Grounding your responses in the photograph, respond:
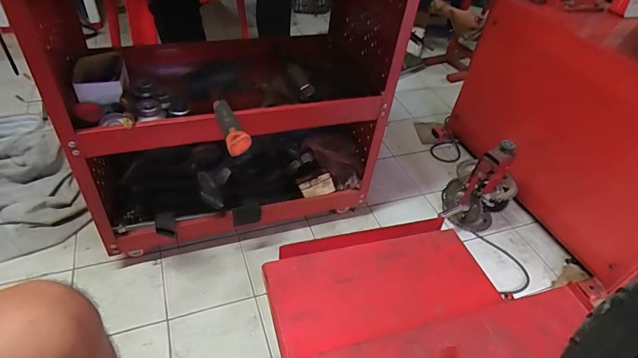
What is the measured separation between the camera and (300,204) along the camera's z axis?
3.450 ft

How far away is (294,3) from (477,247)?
68.93 inches

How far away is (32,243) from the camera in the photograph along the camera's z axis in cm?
97.6

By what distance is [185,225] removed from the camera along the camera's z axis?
0.950 meters

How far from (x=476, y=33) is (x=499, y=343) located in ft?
5.338

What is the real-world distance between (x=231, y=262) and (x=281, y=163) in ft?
1.014

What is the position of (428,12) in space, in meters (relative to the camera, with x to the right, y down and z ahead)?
(0.530, -0.809, 1.891)

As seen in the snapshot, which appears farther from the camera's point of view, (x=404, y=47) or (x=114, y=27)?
(x=114, y=27)

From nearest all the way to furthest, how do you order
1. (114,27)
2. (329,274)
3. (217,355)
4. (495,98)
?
(329,274)
(217,355)
(495,98)
(114,27)

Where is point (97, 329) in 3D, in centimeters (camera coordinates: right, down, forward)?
(-24.1, 16.4, 42.5)

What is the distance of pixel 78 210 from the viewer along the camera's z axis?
3.308 ft

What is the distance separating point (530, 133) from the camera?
3.891 feet

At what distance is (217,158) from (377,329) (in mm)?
781

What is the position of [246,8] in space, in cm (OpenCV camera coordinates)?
(-35.0, -82.0, 187.0)

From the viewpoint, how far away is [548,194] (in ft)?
3.965

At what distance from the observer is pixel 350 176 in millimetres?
1067

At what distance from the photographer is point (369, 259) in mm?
669

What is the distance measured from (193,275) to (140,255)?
15.0 cm

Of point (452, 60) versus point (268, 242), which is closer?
point (268, 242)

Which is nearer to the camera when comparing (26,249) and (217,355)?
(217,355)

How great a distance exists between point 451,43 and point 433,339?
173.3cm

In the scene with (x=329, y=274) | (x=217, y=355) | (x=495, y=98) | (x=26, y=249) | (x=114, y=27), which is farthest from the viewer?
(x=114, y=27)

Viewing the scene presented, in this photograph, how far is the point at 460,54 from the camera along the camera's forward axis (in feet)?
6.685
